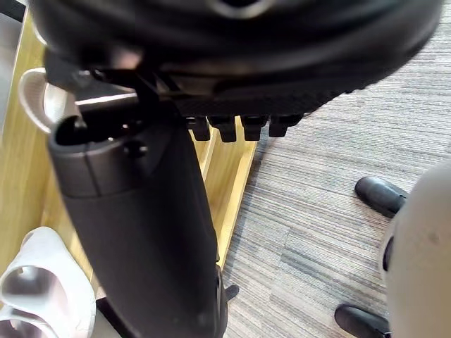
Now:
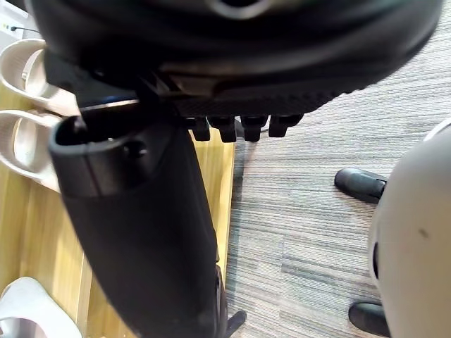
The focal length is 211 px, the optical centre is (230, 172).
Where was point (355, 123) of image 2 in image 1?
[394, 131]
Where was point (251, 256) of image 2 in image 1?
[254, 240]
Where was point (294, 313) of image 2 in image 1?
[284, 299]
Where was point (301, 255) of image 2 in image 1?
[302, 250]
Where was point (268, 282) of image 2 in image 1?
[265, 266]
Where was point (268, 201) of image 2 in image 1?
[282, 192]
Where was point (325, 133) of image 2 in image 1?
[359, 135]
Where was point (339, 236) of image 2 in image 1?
[345, 241]
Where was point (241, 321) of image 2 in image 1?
[233, 294]
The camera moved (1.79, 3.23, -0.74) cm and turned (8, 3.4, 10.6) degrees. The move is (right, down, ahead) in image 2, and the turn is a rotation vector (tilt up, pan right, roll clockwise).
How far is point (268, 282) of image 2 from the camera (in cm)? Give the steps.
Match in image 1: (265, 266)
Lens distortion: small
With the camera's turn undone = (265, 266) rotated by (-8, -3.4, -10.6) degrees = (275, 295)
Disparity in y = 295 - 282 = 13 px
Pixels from centre = 295 - 172 = 123 px
Depth = (focal length * move down - pixels from centre * move ahead) / disparity = (211 * 3.23 - 123 * (-0.74)) / 13 = (681.53 - (-91.02)) / 13 = 772.55 / 13 = 59.4 cm
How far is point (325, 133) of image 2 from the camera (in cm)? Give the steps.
Match in image 1: (359, 135)
Lens distortion: small
With the camera's turn undone = (359, 135) rotated by (-8, -3.4, -10.6) degrees = (334, 145)
Disparity in y = 145 - 133 = 12 px
Pixels from centre = 145 - 172 = -27 px
Depth = (focal length * move down - pixels from centre * move ahead) / disparity = (211 * 3.23 - (-27) * (-0.74)) / 12 = (681.53 - 19.98) / 12 = 661.55 / 12 = 55.1 cm
